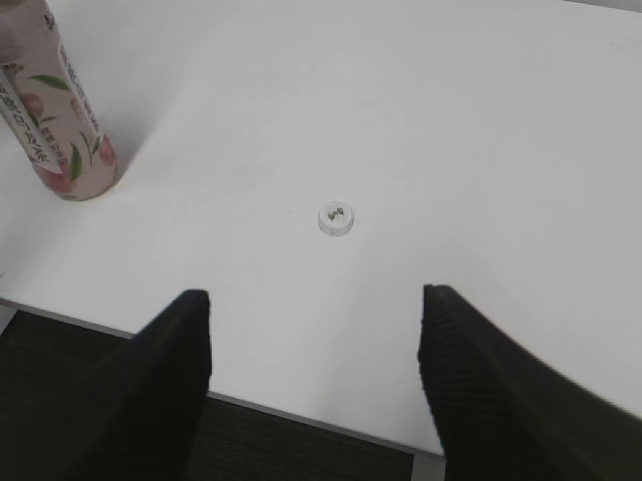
- lens-to-spot at pixel column 250, row 19 distance: 61.8 cm
- depth of the spot at pixel column 555, row 135: 50.0 cm
- the spot at pixel column 18, row 227 to the spot at pixel column 488, row 464 depth separation: 34.6 cm
- the spot at pixel column 190, row 80 behind the spot at pixel column 176, row 431 (depth): 45.3 cm
